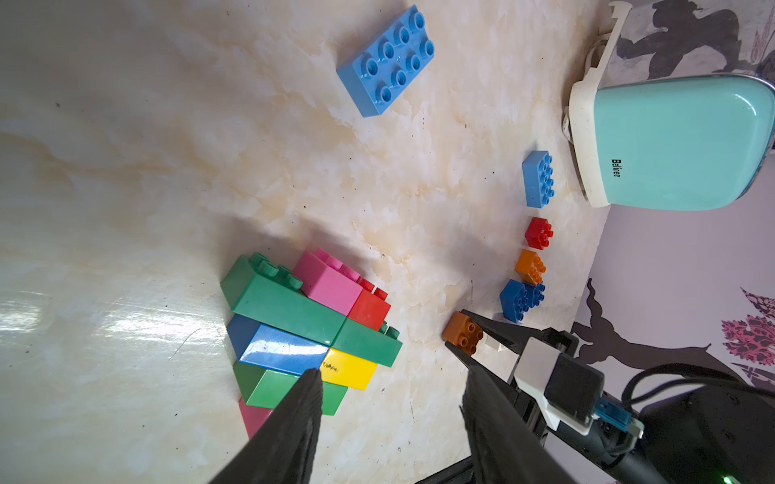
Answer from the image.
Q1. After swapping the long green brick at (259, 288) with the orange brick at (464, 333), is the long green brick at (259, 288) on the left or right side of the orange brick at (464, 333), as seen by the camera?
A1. Right.

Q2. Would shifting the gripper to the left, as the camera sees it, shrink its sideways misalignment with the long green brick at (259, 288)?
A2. Yes.

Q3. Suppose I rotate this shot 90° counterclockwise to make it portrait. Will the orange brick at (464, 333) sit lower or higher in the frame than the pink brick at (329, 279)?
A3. Higher.

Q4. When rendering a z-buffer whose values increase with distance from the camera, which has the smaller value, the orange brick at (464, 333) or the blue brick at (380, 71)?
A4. The blue brick.

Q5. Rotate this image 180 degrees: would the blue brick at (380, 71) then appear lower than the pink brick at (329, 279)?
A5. Yes.

